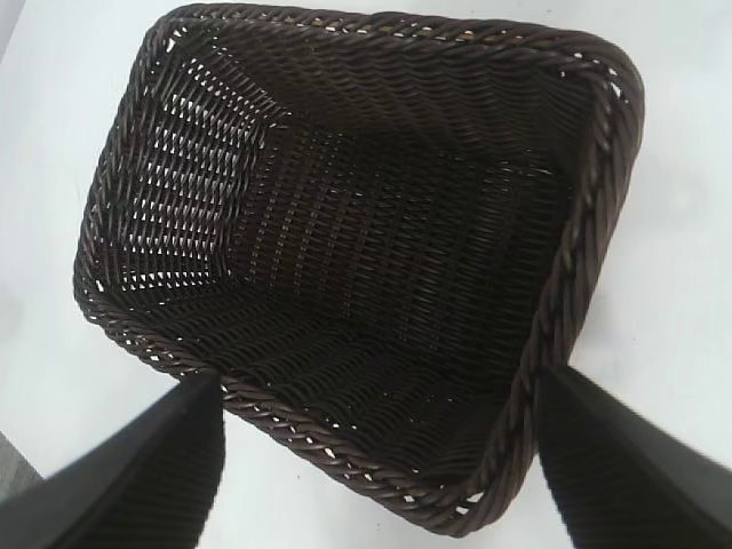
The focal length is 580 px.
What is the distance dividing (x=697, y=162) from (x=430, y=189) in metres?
0.14

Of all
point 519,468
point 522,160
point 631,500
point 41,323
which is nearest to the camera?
point 631,500

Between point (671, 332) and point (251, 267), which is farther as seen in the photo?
point (251, 267)

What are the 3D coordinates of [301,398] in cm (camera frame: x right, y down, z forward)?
(-3.1, 6.3, 27.0)

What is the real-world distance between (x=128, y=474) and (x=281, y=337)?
0.26 m

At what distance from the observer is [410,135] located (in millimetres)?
360

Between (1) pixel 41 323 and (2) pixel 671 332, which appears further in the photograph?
(1) pixel 41 323

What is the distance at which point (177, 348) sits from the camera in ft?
0.98

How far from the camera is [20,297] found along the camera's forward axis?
1.735ft

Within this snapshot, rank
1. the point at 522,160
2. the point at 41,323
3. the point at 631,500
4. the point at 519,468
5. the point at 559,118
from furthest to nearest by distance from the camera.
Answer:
the point at 41,323, the point at 522,160, the point at 559,118, the point at 519,468, the point at 631,500

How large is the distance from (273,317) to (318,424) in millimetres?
127

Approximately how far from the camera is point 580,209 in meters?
0.21

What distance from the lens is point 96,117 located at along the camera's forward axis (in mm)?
542

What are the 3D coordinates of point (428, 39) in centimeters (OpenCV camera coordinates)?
(2.6, -9.8, 25.9)

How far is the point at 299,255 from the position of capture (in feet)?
1.29

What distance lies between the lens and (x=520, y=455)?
0.651ft

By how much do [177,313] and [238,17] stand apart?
173 mm

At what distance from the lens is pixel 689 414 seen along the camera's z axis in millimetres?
279

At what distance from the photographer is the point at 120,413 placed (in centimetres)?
44.4

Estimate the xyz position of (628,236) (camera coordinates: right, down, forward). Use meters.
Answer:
(0.136, -0.014, 0.310)

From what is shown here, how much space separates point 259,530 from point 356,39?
29.2 cm

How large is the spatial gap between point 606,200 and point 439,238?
0.15m

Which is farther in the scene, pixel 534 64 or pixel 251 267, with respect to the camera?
pixel 251 267
